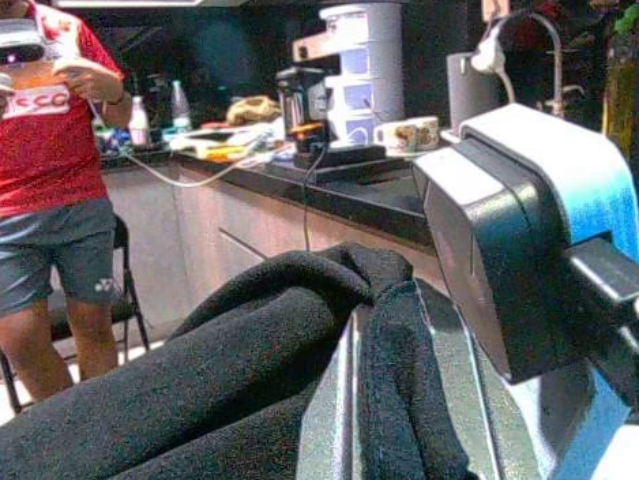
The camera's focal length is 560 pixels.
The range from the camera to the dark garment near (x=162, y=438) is 104 mm.
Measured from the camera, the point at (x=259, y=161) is 1306 mm away.
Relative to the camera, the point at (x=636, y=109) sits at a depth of 439 mm.
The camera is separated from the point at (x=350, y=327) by 90 mm.
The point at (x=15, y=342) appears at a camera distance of 1275 mm.
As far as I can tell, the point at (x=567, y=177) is 104 mm from the camera.
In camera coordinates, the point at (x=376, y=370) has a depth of 82 mm.
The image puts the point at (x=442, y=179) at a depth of 129 mm.
